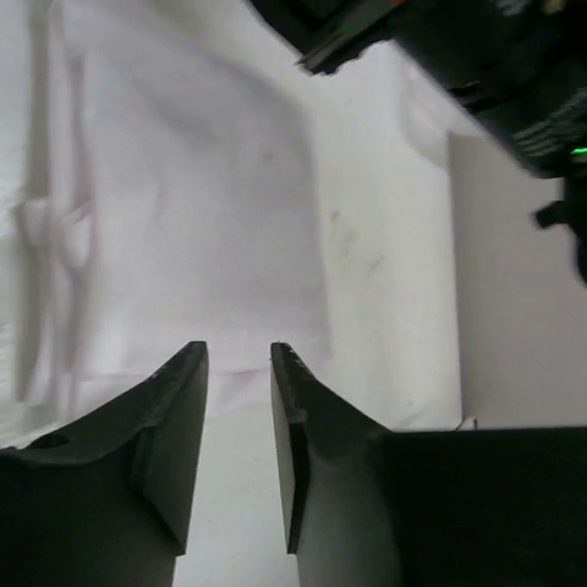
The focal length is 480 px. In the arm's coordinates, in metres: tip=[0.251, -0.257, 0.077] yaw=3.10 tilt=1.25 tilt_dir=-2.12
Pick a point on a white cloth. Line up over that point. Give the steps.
White cloth: pixel (175, 231)
Going straight down, the gripper lands at: (99, 352)
Offset right in the picture: about 0.040 m
Offset up in the picture: about 0.056 m
Picture right, in the arm's axes = (cos(yaw), sin(yaw)) = (cos(3.10), sin(3.10)) = (-0.999, 0.042)
Picture up, in the arm's axes = (-sin(yaw), cos(yaw)) = (-0.042, -0.999)
Move = offset right * picture right + offset up * picture up = 0.040 * (-0.999, 0.042) + 0.056 * (-0.042, -0.999) = (-0.042, -0.054) m
Goal = tip + move = (0.251, -0.257) + (-0.042, -0.054) = (0.209, -0.311) m
Distance to move = sqrt((-0.042)^2 + (-0.054)^2) = 0.068 m
Already lined up (within 0.02 m)? 0.068 >= 0.02, so no
